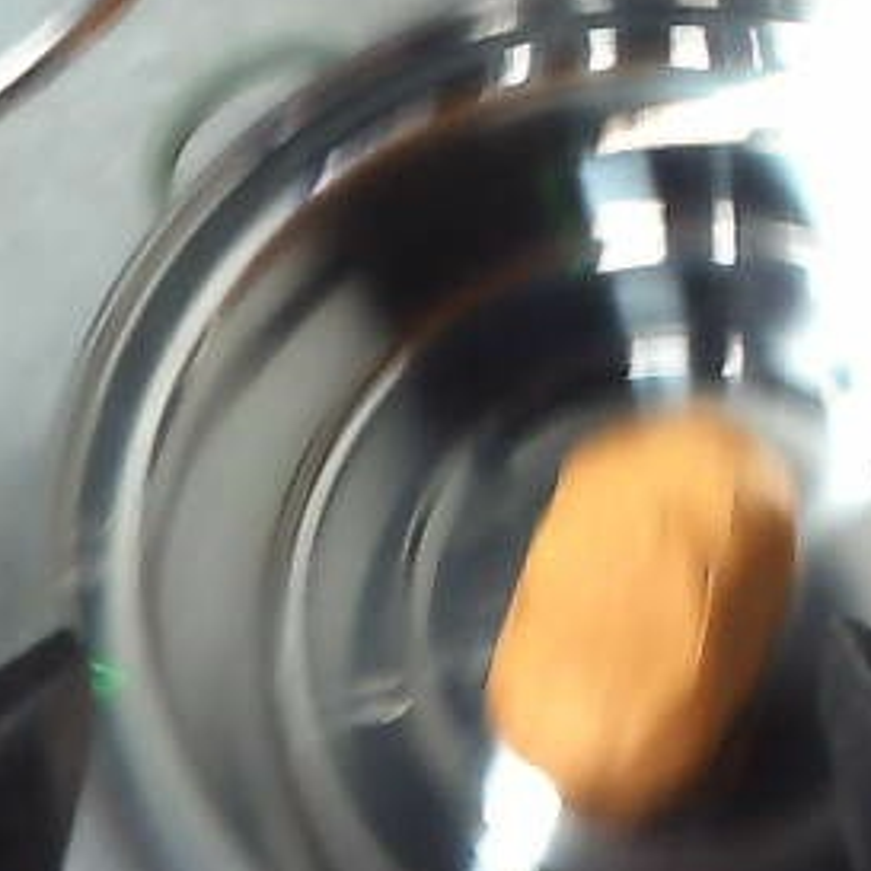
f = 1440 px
Which is closer to where the photo was taken from, the open steamer @ <333, 492> or the potato @ <649, 601>? Answer: the potato
width of the potato @ <649, 601>? Answer: 5.8cm
length the potato @ <649, 601> please Answer: 9.1cm
